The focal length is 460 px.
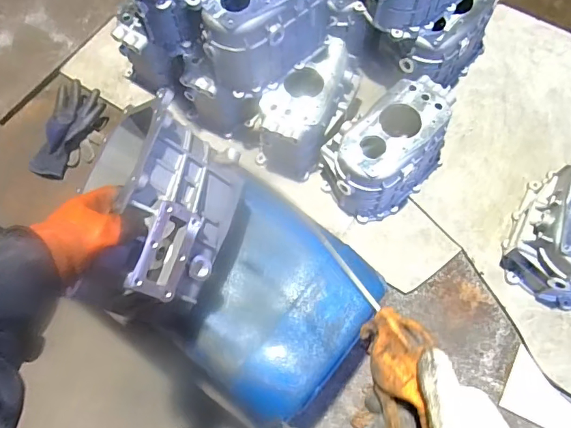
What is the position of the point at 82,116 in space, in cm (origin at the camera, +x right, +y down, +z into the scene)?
(-44.5, -21.3, 100.8)

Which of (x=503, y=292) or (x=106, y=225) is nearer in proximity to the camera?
(x=106, y=225)

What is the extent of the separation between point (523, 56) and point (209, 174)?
88.4 centimetres

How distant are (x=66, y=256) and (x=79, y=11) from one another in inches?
36.76

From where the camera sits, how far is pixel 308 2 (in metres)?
0.798

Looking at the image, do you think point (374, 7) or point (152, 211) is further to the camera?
point (374, 7)

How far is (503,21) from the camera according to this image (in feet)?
3.758

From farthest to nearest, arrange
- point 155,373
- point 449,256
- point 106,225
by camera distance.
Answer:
point 155,373, point 449,256, point 106,225

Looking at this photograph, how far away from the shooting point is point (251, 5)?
761mm

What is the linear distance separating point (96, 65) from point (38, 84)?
0.464 feet

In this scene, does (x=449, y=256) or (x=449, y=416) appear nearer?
(x=449, y=416)

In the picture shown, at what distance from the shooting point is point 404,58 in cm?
96.6

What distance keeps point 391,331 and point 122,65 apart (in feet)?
3.184

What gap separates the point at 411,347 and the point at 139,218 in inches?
12.79

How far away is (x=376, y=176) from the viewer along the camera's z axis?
2.686 feet

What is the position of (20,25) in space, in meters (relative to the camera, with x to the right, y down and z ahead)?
(-0.645, -0.459, 1.121)

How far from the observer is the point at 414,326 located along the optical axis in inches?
13.35

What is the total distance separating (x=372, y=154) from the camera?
83.0 centimetres

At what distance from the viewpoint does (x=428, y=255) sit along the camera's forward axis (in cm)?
92.4

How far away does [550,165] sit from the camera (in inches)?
38.68

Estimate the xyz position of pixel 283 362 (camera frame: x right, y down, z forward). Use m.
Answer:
(-0.003, 0.207, 0.640)

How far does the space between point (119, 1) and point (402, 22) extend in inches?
27.42

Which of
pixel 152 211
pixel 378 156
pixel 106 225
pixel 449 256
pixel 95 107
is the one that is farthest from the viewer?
pixel 95 107
